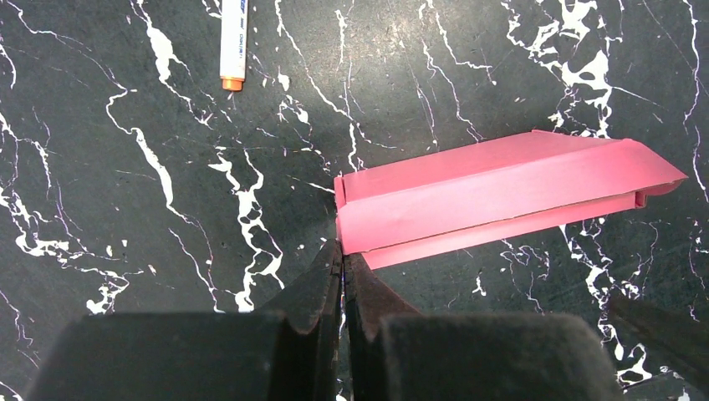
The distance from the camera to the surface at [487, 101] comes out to twenty-one centimetres.
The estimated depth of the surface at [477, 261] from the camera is twenty-four centimetres.
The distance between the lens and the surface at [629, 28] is twenty-one centimetres.
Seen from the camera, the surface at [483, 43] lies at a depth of twenty centimetres.
